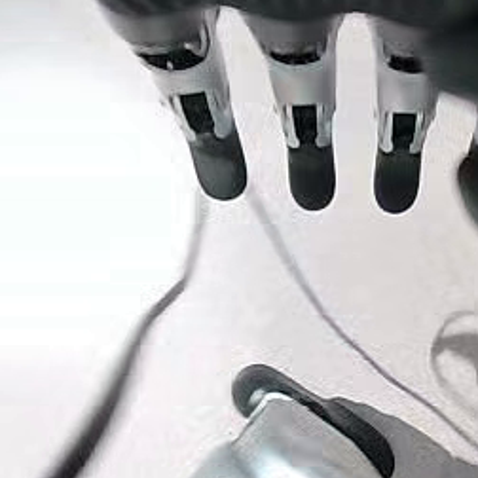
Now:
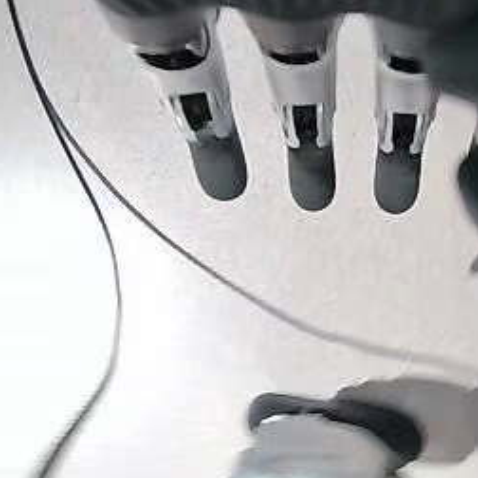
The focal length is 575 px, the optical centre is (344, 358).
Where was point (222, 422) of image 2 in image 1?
[216, 381]
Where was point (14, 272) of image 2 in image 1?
[78, 156]
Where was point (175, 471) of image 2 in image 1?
[150, 409]
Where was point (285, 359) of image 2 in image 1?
[300, 346]
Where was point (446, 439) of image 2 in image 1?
out of view
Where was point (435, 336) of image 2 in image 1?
[449, 383]
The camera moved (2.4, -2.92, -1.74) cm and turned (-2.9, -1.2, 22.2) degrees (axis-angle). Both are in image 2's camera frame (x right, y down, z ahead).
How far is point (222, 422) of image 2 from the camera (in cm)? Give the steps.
Same point in image 1: (216, 381)
Lens distortion: small
Without the rotation = (216, 381) rotated by (2.9, 1.2, -22.2) degrees = (241, 397)
Disparity in y = 397 - 422 = -25 px
Pixels from centre = 397 - 358 = 39 px
Depth = (focal length * move down - pixels from centre * move ahead) / disparity = (575 * (-2.92) - 39 * (-1.74)) / (-25) = (-1679 - (-67.86)) / (-25) = -1611.14 / (-25) = 64.4 cm
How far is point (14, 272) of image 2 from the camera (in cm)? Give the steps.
Same point in image 1: (78, 156)
Lens distortion: too large to triangulate
Estimated depth: about 60.9 cm
